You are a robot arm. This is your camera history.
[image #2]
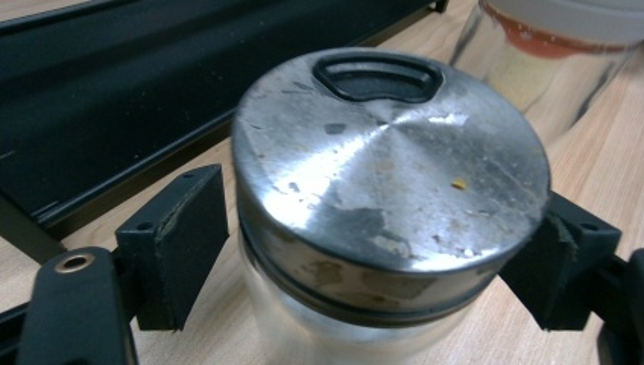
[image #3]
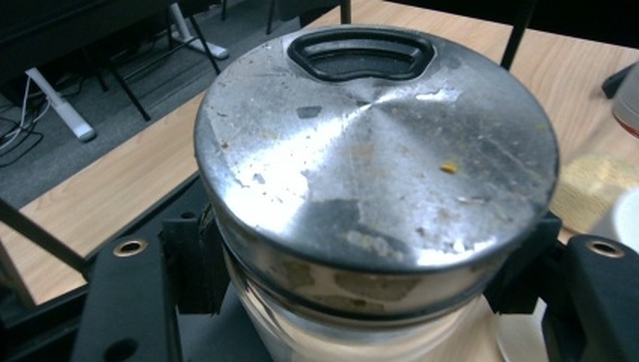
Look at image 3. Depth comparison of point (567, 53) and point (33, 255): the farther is point (567, 53).
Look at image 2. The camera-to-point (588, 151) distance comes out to 258 mm.
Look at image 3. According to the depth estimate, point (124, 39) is 2037 mm from the camera.
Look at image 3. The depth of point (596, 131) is 306 mm.
